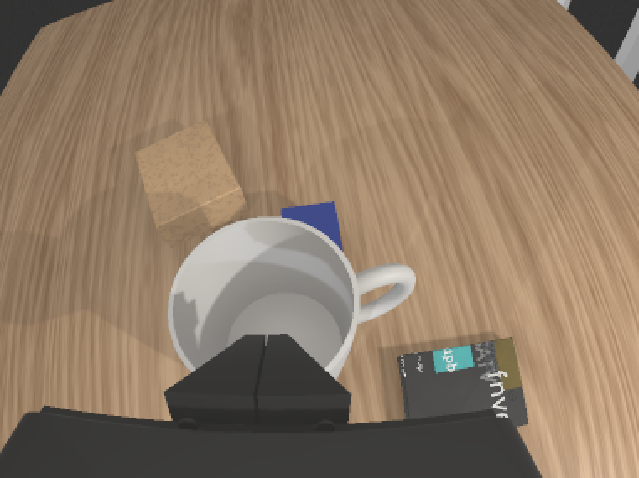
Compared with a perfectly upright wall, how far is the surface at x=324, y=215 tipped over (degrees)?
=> 90
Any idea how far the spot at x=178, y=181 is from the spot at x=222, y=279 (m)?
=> 0.10
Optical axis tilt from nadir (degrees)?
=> 29
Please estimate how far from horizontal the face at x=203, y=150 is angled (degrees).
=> 0
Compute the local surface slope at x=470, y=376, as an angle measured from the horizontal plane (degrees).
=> 0
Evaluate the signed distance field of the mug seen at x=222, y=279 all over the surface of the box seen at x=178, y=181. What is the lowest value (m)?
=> 0.06
